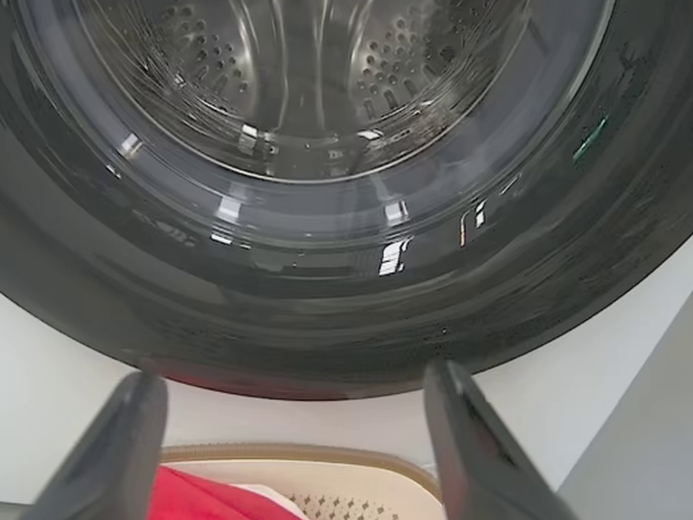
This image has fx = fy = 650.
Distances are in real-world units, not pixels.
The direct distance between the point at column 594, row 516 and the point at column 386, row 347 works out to four hundred five millimetres.
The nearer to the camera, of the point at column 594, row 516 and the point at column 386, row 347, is the point at column 386, row 347.
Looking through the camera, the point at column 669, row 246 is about three hundred fifty-nine millimetres away.
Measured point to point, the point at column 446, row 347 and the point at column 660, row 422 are five hundred fifty-six millimetres apart.
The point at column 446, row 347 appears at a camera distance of three hundred eighty-three millimetres.
